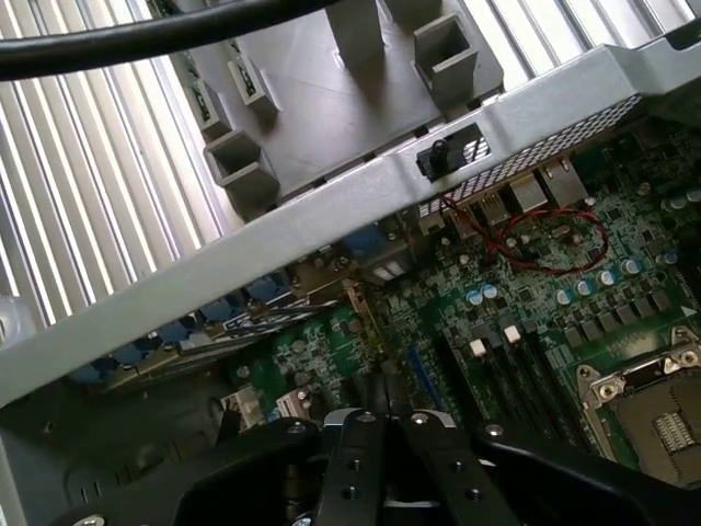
more distant of the spot at x=280, y=240 / the spot at x=251, y=169 ... The spot at x=251, y=169.
the spot at x=277, y=122 distance to camera ... 12.3 inches.
the spot at x=129, y=446 distance from lens ... 7.6 inches.
camera-to-spot at x=440, y=251 distance ... 10.6 inches.
distance from camera to the spot at x=390, y=105 ... 11.8 inches.
the spot at x=549, y=182 z distance from camera ... 9.1 inches.
the spot at x=549, y=182 / the spot at x=280, y=240 distance ... 6.7 inches.
